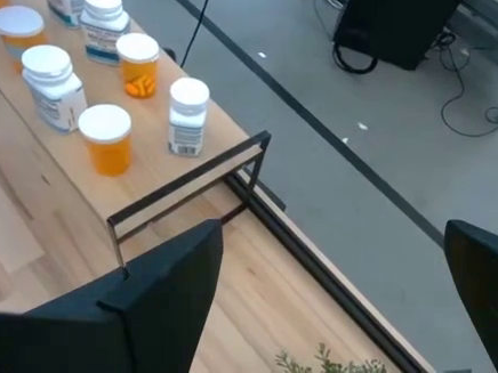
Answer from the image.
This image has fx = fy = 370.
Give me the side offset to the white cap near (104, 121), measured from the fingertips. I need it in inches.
7.9 in to the left.
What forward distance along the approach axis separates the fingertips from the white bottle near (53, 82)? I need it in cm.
26.6 cm.
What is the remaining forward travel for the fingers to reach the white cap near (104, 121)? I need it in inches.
9.8 in.
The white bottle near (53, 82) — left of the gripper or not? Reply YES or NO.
YES.
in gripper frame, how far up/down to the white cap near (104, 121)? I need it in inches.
1.0 in down.
